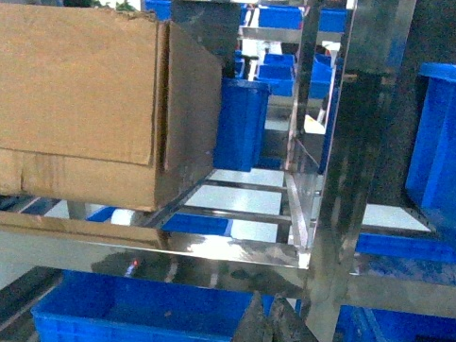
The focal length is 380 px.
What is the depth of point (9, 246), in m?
0.379
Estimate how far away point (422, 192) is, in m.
0.465
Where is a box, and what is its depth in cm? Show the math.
Position in the image: (88, 105)
Edge pixels: (62, 198), (75, 8)
Size in pixels = sqrt((75 - 62)**2 + (198 - 8)**2) = 190 px
Real size ~ 19.4 cm
Distance = focal length * real size / size in pixels = 380 * 19.4 / 190 = 38.8 cm
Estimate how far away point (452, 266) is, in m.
0.361
